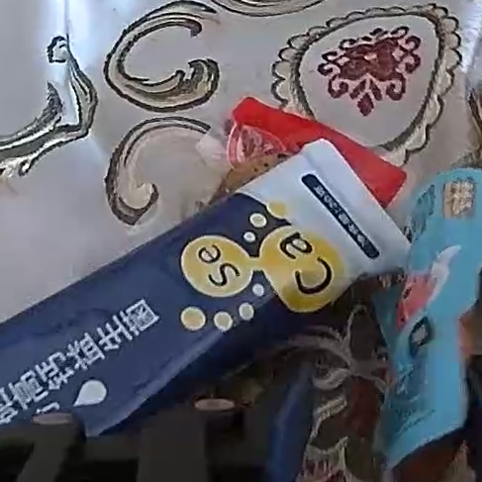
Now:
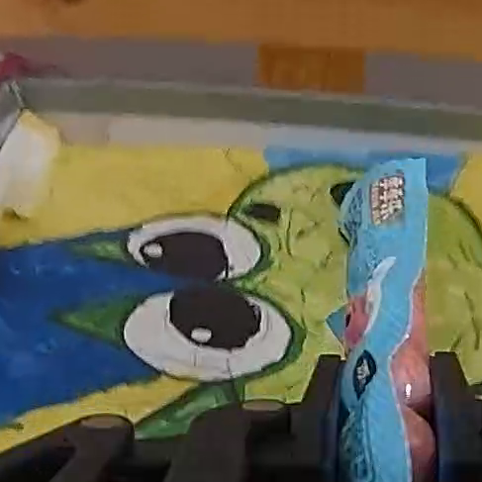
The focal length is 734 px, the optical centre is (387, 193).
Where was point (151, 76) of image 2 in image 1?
out of view
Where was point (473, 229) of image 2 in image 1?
out of view
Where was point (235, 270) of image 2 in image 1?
out of view
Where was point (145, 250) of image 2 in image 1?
out of view
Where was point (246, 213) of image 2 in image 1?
out of view
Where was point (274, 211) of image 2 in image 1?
out of view
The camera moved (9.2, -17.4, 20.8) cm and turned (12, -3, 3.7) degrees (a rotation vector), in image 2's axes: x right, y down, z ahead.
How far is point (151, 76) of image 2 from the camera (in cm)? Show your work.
In image 1: out of view, so can't triangulate
Depth by eye ≈ 30.9 cm
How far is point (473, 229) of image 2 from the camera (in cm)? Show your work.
In image 1: out of view, so can't triangulate
Depth by eye ≈ 29.7 cm
